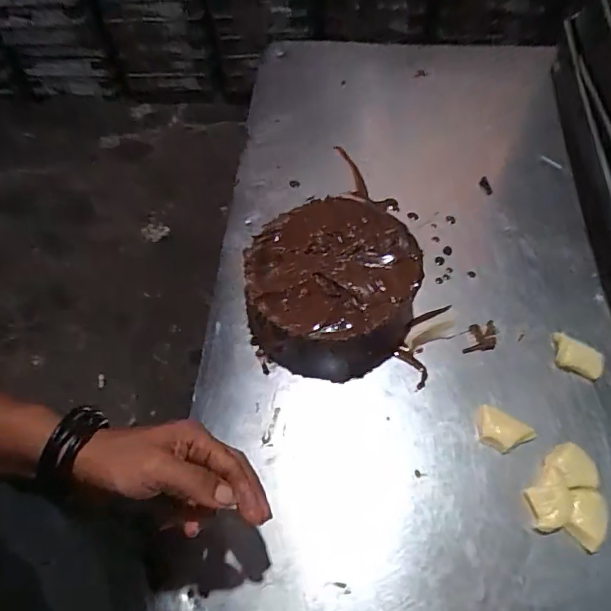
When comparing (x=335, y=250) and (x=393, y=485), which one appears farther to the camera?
(x=335, y=250)

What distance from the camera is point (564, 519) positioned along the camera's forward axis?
0.428 metres

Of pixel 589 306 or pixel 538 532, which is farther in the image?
pixel 589 306

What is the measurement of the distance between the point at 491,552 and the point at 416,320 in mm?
239

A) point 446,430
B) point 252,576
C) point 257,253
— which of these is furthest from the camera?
point 257,253

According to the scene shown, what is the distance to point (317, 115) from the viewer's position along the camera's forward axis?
28.43 inches

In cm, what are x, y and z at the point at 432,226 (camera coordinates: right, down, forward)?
(15.9, -9.9, 62.0)

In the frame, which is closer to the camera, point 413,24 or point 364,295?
point 364,295

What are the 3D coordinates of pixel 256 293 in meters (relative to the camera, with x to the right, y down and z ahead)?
(-0.051, -0.012, 0.507)

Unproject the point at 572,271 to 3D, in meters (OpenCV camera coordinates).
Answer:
(0.318, -0.041, 0.586)

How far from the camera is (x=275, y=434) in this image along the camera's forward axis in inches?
19.21

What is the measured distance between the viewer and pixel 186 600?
0.413 m

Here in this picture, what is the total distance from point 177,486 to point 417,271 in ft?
1.046

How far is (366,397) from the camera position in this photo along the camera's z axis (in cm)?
50.6

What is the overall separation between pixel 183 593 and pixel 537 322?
452 mm

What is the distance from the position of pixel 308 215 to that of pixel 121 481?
0.350 meters

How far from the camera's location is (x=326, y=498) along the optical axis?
45.7 cm

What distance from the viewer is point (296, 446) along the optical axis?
1.581ft

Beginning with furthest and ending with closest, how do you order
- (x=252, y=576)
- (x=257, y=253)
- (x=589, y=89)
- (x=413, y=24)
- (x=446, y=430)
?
(x=413, y=24)
(x=589, y=89)
(x=257, y=253)
(x=446, y=430)
(x=252, y=576)

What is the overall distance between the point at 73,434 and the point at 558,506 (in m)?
0.407

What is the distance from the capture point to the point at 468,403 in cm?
49.5

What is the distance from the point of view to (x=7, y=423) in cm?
32.1

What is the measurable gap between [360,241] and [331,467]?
231 millimetres
